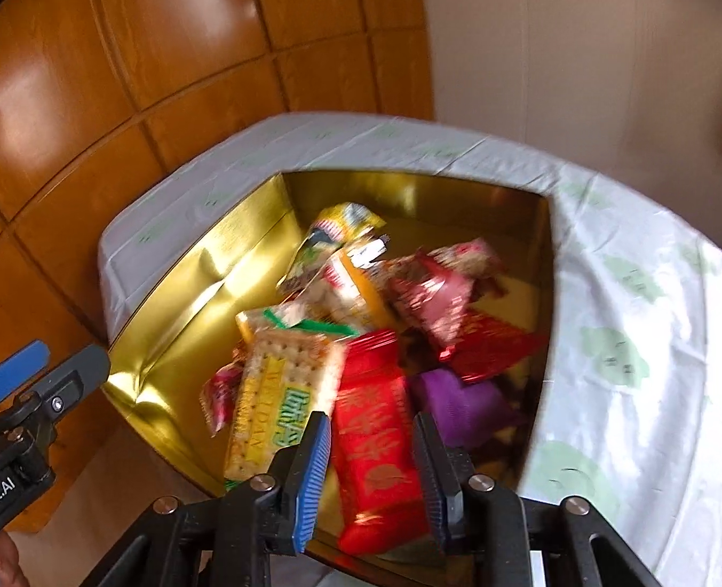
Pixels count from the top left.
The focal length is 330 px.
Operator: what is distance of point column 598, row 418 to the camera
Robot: 150 millimetres
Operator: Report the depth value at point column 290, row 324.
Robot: 188 millimetres
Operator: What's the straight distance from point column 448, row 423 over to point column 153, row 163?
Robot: 801 millimetres
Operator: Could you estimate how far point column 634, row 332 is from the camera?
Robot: 182 millimetres
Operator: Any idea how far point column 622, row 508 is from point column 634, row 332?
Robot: 131 millimetres
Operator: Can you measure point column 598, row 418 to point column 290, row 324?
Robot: 198 millimetres
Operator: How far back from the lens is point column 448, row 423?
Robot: 140 millimetres
